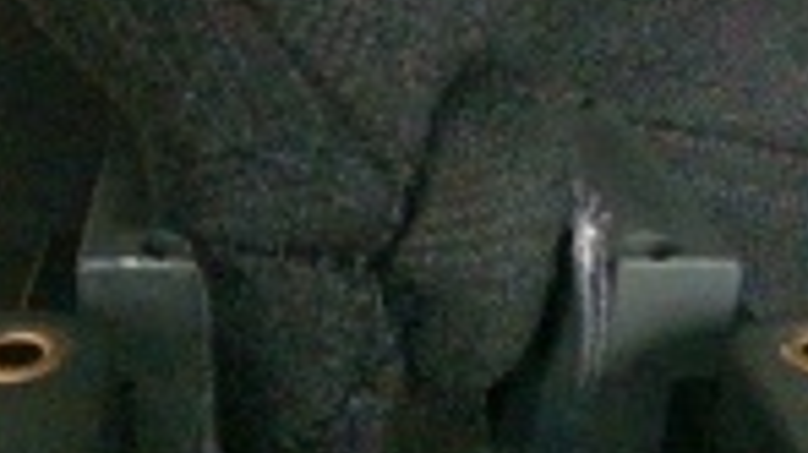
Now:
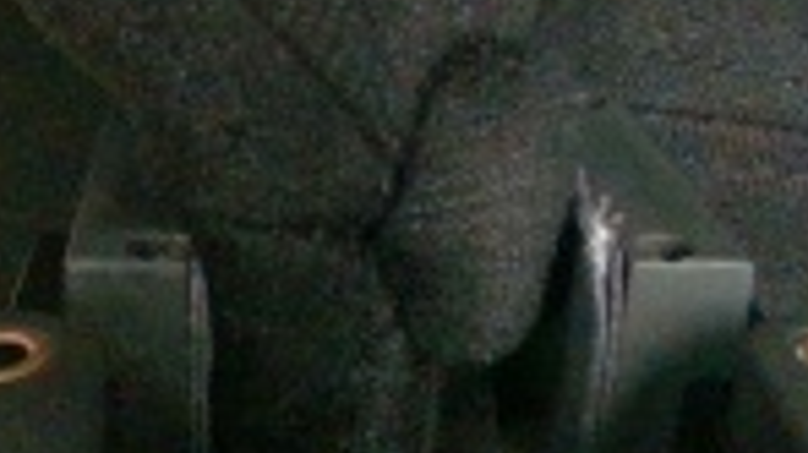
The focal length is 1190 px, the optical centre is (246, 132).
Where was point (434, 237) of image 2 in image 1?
moved
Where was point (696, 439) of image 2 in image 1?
on the gripper
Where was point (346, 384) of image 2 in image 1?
moved
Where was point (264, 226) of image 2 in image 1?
moved
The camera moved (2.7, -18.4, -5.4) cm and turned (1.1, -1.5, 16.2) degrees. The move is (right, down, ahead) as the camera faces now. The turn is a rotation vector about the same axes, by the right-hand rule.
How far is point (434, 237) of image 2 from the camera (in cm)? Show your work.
Same point in image 1: it moved, so can't triangulate
Estimated depth ≈ 8.2 cm
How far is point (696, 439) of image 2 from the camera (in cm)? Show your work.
Same point in image 1: it moves with the camera, so can't triangulate
Estimated depth ≈ 7.9 cm
